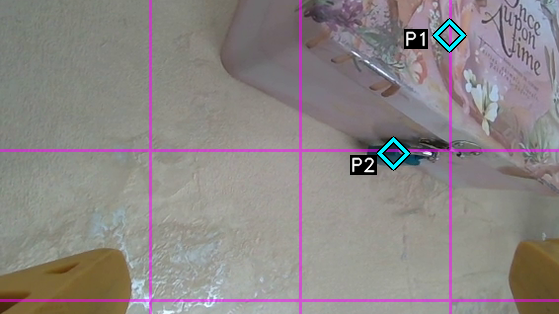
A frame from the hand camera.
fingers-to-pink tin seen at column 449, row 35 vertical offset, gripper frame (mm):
up 26
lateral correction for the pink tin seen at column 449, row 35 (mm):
right 67
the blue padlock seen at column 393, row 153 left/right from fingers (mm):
right 48
